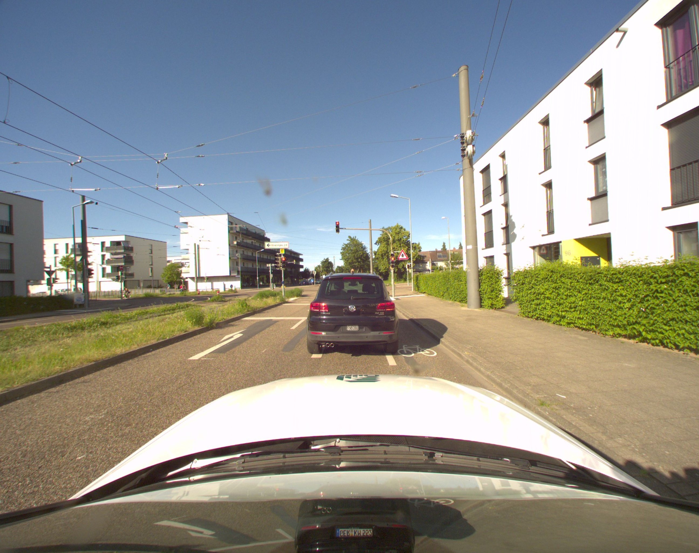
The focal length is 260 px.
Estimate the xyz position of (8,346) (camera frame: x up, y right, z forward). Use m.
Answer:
(-1.95, -9.65, 7.30)

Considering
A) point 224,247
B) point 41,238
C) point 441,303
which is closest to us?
point 441,303

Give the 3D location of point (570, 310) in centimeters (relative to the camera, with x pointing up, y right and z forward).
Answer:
(-89, 547, 663)

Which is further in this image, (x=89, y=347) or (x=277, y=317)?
(x=277, y=317)

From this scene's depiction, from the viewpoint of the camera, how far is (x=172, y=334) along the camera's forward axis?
6.87m

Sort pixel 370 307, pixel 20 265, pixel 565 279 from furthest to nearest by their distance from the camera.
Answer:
pixel 20 265 > pixel 565 279 > pixel 370 307

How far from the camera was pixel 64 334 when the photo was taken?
8.50 meters

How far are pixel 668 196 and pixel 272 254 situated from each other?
78.6m

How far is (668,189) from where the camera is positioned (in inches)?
290

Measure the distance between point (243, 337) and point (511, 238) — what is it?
14221 mm

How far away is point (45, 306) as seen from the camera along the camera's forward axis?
750 inches

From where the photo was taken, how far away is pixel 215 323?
8456mm

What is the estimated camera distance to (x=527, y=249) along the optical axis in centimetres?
1316

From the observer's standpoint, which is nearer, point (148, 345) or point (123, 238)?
point (148, 345)

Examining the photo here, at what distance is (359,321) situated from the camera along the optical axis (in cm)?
474

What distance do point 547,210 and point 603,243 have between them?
254cm

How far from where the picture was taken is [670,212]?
7.19 metres

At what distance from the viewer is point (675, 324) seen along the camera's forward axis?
14.1 feet

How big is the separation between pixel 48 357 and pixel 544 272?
11.6 m

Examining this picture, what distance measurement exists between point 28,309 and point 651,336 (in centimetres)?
3052

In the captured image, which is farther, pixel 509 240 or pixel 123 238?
pixel 123 238

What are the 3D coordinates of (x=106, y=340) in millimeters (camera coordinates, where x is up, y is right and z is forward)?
(-1684, -6506, 6862)

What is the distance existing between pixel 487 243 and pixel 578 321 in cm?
1201
